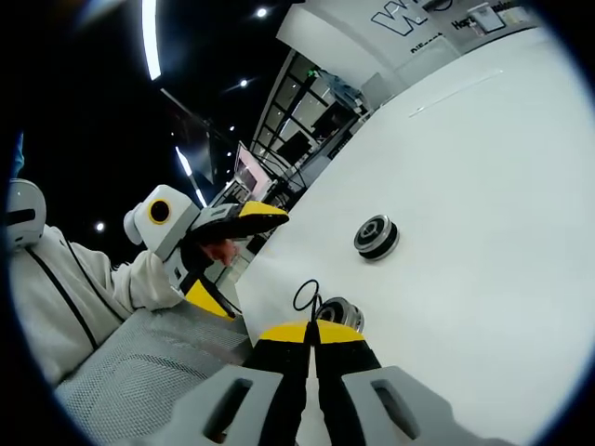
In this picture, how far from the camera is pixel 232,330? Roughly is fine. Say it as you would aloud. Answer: thirty centimetres
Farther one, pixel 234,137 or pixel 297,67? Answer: pixel 234,137
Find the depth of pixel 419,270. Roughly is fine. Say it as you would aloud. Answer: twelve centimetres
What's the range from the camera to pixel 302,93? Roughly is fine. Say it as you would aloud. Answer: three hundred thirty-three centimetres
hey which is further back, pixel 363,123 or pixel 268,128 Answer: pixel 268,128
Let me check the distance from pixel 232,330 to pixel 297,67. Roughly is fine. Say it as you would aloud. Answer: four hundred eleven centimetres
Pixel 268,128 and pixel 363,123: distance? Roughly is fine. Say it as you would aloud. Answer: three hundred thirty-three centimetres
